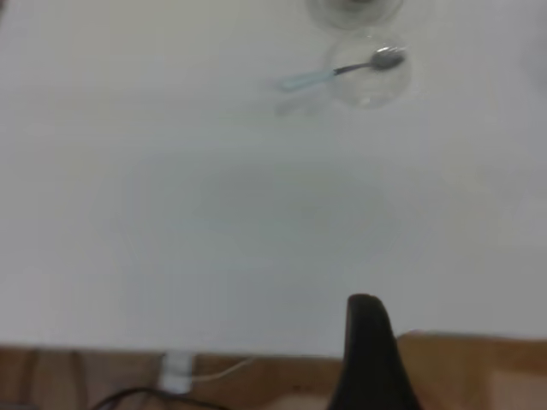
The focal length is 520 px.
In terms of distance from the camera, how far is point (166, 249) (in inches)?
18.91

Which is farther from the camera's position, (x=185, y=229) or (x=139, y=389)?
(x=139, y=389)

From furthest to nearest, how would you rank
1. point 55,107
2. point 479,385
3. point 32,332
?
1. point 479,385
2. point 55,107
3. point 32,332

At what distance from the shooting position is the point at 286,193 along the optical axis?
501mm

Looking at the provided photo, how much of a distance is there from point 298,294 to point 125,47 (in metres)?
0.320

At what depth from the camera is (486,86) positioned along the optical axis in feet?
1.787

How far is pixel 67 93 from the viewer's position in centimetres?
54.2

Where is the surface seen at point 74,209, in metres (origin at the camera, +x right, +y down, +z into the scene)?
(-0.185, 0.004, 0.495)

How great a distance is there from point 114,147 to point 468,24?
397 mm

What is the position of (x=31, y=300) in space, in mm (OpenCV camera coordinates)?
(-211, 83, 463)

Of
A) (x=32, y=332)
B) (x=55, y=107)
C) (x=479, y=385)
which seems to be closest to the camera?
(x=32, y=332)

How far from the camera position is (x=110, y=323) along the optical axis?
45.6 centimetres

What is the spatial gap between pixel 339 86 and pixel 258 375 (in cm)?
96.4

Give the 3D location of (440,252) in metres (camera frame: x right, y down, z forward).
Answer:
(0.153, 0.043, 0.480)

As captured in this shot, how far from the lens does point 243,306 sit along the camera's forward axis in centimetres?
46.1

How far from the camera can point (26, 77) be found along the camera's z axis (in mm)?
549

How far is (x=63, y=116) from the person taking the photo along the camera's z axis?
53.2 cm

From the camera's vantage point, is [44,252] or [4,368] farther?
[4,368]

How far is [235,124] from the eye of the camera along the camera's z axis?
0.529 metres

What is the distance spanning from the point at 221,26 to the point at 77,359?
42.08 inches

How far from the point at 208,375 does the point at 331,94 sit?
3.218ft

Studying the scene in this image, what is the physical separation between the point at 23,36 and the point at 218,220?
30.0cm

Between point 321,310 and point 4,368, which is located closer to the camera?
point 321,310
